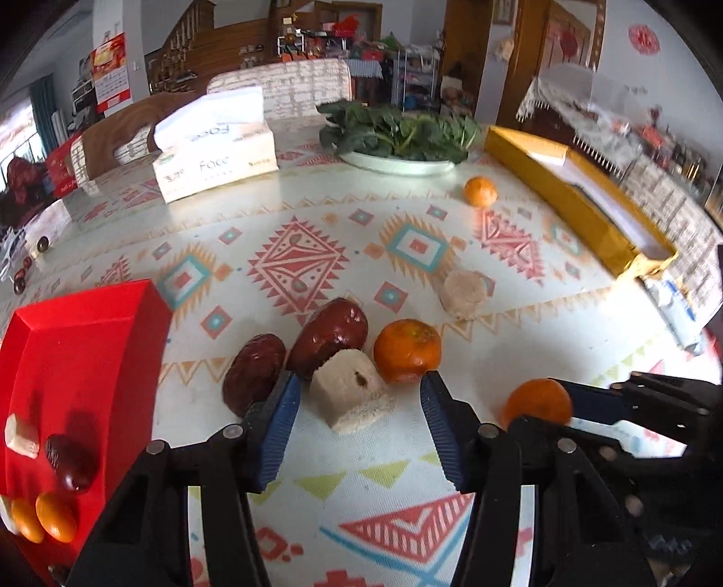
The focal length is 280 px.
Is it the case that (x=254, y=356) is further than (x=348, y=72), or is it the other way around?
(x=348, y=72)

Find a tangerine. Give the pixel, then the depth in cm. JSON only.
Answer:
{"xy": [406, 351], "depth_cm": 12.3}

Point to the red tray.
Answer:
(91, 352)

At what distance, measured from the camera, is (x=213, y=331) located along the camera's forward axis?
156 millimetres

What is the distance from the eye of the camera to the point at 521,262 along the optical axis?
0.208 m

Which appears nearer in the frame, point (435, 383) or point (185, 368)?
point (435, 383)

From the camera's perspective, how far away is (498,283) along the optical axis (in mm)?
191

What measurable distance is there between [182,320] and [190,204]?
0.162 metres

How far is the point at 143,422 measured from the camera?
0.348ft

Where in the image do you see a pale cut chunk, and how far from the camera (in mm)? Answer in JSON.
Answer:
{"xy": [350, 390], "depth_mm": 105}

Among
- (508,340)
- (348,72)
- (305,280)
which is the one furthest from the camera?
(348,72)

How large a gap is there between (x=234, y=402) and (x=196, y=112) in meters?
0.306

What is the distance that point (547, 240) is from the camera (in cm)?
23.2

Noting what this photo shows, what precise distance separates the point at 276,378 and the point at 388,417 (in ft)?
0.191

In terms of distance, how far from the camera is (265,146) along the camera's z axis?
0.830 ft

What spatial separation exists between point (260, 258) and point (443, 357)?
14.5 centimetres

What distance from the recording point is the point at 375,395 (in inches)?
4.16

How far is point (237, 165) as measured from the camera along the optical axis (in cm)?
25.4

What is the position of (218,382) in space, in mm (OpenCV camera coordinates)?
(-79, 44, 136)

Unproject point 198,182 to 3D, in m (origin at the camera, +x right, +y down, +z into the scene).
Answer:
(-0.179, -0.134, 0.247)
